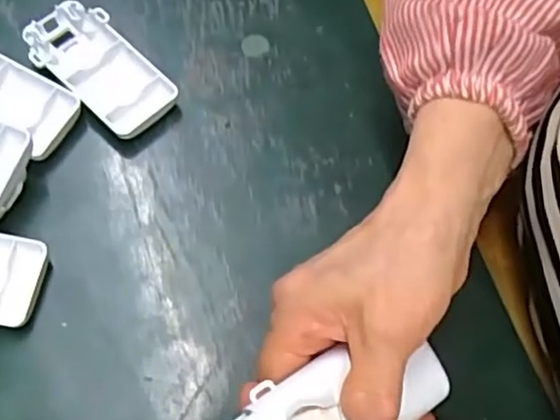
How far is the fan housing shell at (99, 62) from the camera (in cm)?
37.9
